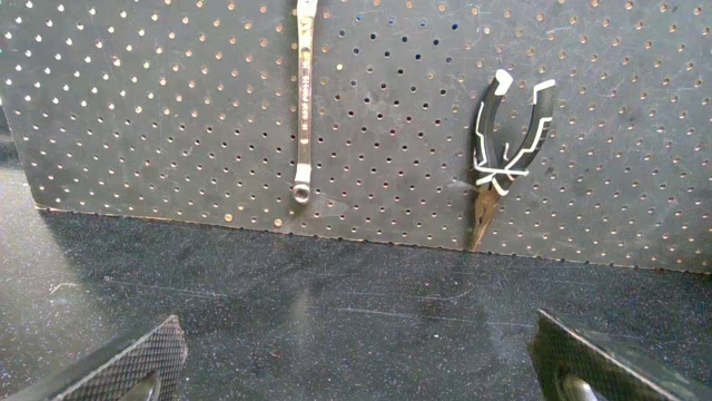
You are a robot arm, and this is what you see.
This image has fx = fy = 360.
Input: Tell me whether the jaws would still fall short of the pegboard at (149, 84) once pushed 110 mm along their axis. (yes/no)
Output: yes
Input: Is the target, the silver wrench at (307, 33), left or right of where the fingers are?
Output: left
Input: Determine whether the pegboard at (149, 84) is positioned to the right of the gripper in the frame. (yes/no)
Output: no
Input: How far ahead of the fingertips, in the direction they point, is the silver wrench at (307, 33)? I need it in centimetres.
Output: approx. 24.2 cm
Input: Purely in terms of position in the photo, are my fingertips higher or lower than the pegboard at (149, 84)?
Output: lower
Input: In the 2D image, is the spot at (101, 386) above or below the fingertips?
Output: below
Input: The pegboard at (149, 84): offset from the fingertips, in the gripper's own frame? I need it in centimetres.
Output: 19.6 cm left, then 2.4 cm up, then 25.3 cm forward
